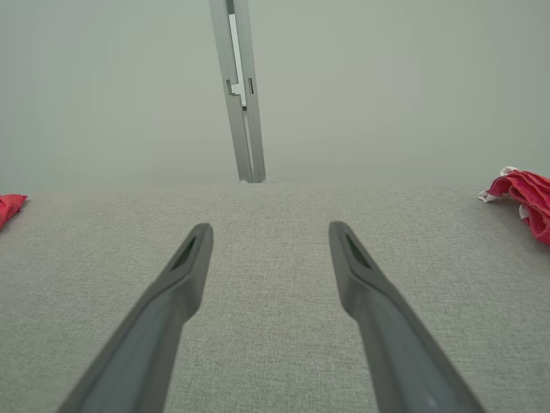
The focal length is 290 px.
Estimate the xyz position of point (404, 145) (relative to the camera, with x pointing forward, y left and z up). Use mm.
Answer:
(714, -310, 145)

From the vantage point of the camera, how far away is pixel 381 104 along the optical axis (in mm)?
676

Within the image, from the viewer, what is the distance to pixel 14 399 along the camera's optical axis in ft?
0.642

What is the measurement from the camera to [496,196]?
36.3 centimetres

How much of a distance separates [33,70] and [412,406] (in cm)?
103.1

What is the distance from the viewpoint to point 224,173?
808mm

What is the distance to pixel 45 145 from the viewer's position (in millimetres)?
837

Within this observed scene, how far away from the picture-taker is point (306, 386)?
0.193 metres

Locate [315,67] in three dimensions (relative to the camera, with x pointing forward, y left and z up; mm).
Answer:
(652, -88, 309)

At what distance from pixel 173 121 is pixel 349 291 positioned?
0.768m

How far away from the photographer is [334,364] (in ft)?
0.669

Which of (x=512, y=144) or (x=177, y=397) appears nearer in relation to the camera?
(x=177, y=397)

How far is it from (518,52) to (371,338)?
78.1cm

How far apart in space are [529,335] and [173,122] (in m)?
0.770

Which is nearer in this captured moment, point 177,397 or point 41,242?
point 177,397

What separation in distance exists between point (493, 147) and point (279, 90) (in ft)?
1.681

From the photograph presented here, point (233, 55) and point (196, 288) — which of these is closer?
point (196, 288)

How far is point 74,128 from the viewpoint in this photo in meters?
0.795

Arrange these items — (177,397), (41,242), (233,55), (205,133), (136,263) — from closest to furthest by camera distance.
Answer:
(177,397) → (136,263) → (41,242) → (233,55) → (205,133)

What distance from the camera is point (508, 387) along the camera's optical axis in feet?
0.600

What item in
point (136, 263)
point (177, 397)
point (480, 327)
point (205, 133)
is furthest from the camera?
point (205, 133)

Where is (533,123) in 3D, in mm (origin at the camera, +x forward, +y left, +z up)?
(655, -572, 182)

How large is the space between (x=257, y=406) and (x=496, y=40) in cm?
76.4
